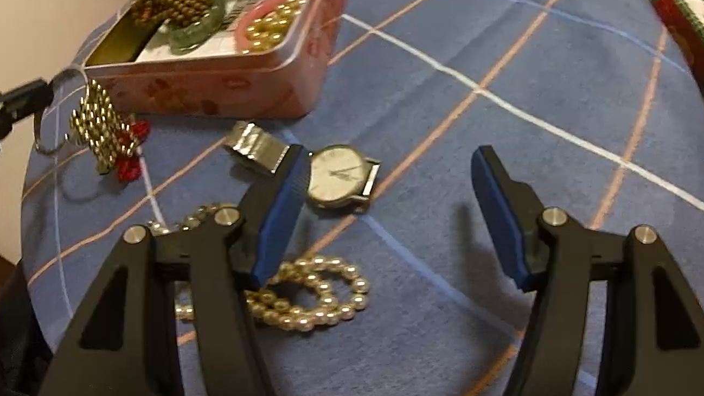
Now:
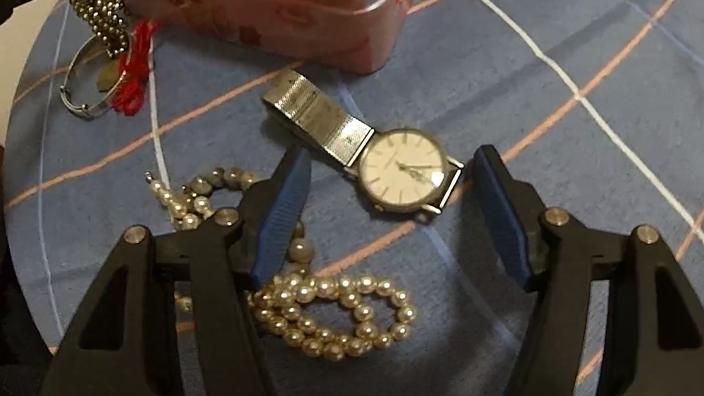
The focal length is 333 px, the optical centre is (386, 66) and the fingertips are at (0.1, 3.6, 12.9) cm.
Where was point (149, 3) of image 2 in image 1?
[127, 98]
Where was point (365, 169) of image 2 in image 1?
[307, 181]
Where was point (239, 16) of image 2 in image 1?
[198, 93]
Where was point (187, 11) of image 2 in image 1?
[158, 97]
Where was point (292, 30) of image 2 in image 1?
[237, 95]
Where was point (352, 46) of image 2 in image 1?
[283, 96]
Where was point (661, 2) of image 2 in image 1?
out of view
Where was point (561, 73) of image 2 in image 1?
[459, 76]
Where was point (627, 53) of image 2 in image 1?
[523, 43]
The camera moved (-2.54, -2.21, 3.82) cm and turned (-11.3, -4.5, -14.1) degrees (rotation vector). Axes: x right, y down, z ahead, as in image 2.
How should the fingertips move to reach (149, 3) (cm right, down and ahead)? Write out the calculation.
Same point in image 1: (127, 98)
Lens distortion: too large to triangulate
Depth ≈ 16.1 cm
Right of the camera ≈ -14.3 cm
Down from the camera ≈ -3.8 cm
From the fingertips = (right, down, depth) - fingertips = (-14.3, -3.8, 16.1) - (0.1, 3.6, 12.9) = (-14.4, -7.4, 3.2) cm
Would the fingertips close on that exact spot? no
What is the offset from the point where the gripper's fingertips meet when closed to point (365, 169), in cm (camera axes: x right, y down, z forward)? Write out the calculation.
Same point in image 1: (307, 181)
Lens distortion: small
Corrected for the turn = (307, 181) rotated by (11.3, 4.5, 14.1) degrees = (320, 93)
Disparity in y = 93 - 169 = -76 px
Pixels from centre = 93 - 66 = 27 px
Depth = (focal length · move down - pixels from centre · move ahead) / disparity = (333 · (-2.21) - 27 · 3.82) / (-76) = (-735.93 - 103.14) / (-76) = -839.07 / (-76) = 11.0 cm
Right of the camera = (x - centre x) · depth / focal length = (365 - 386) · 11.0 / 333 = -0.7 cm
Down from the camera = (y - centre y) · depth / focal length = (169 - 66) · 11.0 / 333 = 3.4 cm
From the fingertips = (right, down, depth) - fingertips = (-0.7, 3.4, 11.0) - (0.1, 3.6, 12.9) = (-0.8, -0.2, -1.9) cm
Would the fingertips close on that exact spot? yes
